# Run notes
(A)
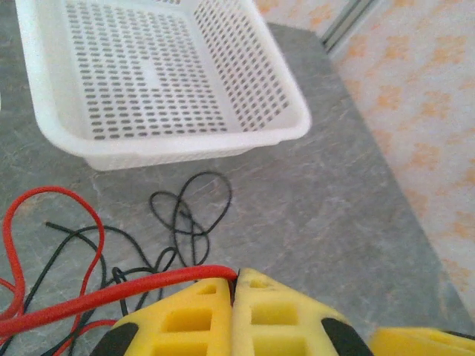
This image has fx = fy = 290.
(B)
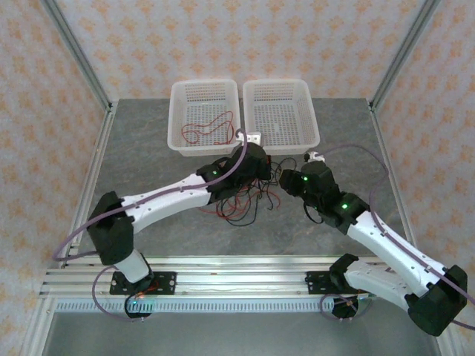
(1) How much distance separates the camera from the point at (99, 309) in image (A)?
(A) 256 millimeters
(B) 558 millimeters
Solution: (A)
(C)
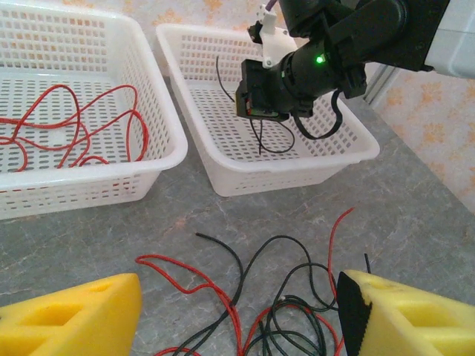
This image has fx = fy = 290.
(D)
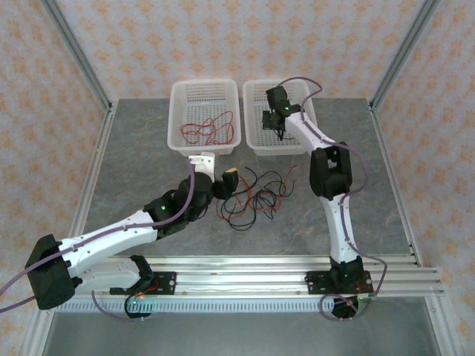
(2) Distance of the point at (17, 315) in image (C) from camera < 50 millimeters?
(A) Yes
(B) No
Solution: (B)
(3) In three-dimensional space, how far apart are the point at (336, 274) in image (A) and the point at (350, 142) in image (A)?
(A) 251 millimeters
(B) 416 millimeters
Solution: (A)
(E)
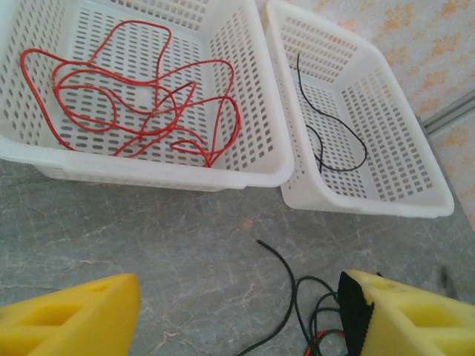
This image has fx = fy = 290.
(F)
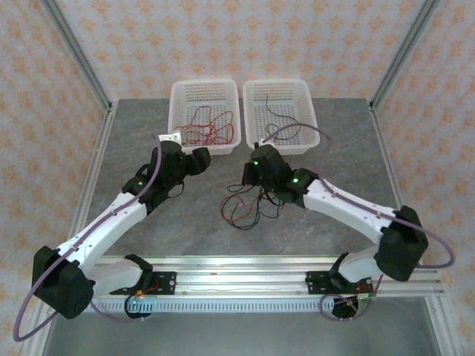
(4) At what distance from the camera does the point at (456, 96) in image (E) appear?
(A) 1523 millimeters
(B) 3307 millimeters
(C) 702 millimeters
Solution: (C)
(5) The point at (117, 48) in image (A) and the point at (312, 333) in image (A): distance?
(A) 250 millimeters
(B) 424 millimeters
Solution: (B)
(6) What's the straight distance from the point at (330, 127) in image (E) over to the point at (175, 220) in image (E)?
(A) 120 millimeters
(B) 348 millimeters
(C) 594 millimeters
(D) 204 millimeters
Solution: (B)
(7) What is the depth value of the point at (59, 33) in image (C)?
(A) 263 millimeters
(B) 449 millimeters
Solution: (B)
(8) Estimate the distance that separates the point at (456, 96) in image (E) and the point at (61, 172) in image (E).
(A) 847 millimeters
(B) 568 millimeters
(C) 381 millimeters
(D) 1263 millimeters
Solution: (A)
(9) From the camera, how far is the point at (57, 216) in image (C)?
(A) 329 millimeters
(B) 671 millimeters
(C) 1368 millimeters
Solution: (A)
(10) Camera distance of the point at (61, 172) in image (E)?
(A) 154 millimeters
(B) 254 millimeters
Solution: (B)
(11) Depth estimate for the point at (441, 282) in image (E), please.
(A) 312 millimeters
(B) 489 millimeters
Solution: (B)
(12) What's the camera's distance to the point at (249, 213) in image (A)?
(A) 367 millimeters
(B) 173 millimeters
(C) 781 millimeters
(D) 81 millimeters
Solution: (A)
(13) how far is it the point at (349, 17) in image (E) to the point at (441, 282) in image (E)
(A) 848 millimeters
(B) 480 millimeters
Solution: (B)
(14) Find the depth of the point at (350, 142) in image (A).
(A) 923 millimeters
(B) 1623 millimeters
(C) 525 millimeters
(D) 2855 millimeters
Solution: (C)
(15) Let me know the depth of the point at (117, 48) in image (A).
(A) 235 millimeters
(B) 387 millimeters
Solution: (B)
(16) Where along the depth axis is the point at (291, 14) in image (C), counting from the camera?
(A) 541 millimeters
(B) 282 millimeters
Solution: (B)
